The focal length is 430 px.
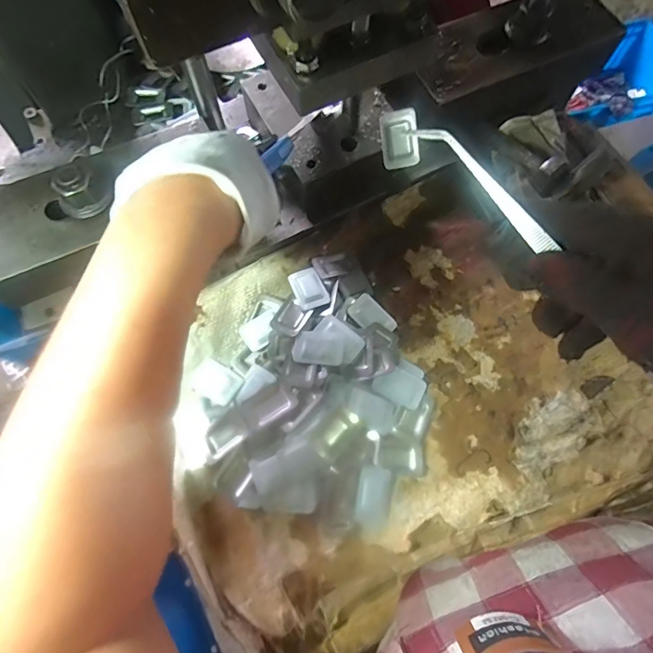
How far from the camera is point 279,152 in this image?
0.30 m

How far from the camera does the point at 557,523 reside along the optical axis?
311 mm

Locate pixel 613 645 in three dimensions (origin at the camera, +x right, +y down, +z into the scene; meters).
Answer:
(0.128, 0.142, 0.192)

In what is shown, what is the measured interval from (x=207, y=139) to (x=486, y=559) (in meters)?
0.29

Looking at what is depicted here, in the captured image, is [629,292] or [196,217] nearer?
[196,217]

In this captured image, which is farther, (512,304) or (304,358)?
(512,304)

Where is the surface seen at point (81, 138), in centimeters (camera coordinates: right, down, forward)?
(-27.6, -21.2, 48.3)

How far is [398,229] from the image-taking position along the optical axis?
392 millimetres

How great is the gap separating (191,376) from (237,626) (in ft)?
0.59

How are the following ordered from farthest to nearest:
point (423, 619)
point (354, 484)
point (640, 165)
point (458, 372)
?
point (640, 165) → point (458, 372) → point (354, 484) → point (423, 619)

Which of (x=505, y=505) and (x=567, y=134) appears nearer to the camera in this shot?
(x=505, y=505)

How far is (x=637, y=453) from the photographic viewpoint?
1.109 feet

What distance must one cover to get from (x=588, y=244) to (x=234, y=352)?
26.5 centimetres

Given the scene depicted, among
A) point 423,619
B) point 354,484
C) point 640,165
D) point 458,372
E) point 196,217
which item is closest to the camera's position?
point 196,217

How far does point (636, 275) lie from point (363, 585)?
0.847ft

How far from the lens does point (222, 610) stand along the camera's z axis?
11.31 inches

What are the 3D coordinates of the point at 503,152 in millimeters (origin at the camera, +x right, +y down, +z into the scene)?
(162, -160, 395)

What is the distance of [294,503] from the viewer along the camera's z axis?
12.52 inches

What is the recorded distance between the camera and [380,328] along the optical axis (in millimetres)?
357

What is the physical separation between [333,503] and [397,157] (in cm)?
26.1

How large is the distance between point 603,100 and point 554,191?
1105 mm

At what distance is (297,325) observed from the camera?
0.35m

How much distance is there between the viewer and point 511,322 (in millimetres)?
367
